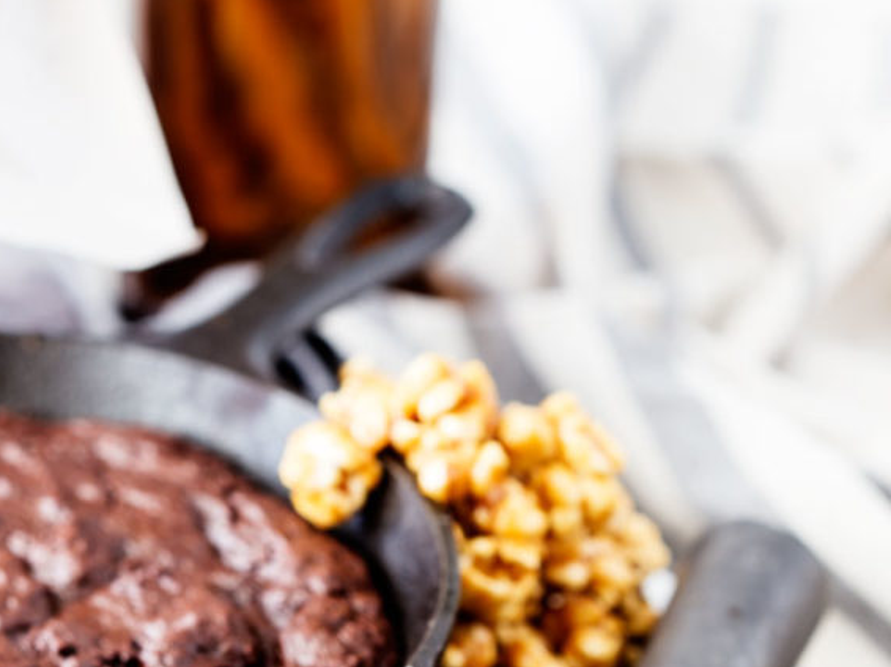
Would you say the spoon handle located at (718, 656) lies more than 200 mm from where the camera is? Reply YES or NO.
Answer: YES
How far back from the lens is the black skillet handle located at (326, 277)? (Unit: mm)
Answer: 645 mm
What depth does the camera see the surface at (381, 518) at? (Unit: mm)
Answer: 590 mm
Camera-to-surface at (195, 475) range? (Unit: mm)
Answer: 611 mm
